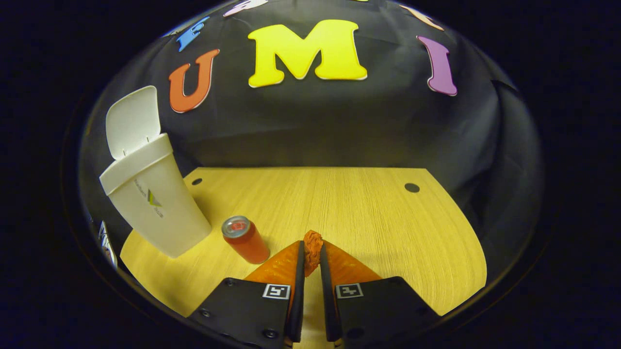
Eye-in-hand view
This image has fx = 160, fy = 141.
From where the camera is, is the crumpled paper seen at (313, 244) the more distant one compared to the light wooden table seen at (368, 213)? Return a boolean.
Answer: False
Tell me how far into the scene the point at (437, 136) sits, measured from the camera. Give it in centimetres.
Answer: About 43.6 cm
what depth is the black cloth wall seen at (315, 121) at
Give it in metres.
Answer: About 0.469 m
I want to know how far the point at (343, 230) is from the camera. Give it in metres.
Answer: About 0.330 m
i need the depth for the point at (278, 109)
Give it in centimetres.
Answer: About 44.8 cm
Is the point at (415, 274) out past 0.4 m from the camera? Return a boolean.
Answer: False
